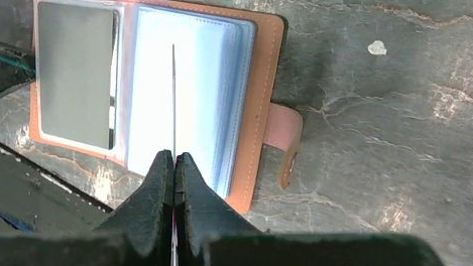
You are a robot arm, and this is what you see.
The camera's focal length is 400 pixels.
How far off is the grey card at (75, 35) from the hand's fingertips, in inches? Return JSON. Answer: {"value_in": 5.0}
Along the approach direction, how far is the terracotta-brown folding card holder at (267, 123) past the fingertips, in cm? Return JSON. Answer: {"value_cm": 4.1}
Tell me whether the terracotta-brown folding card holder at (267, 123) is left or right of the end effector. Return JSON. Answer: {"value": "right"}
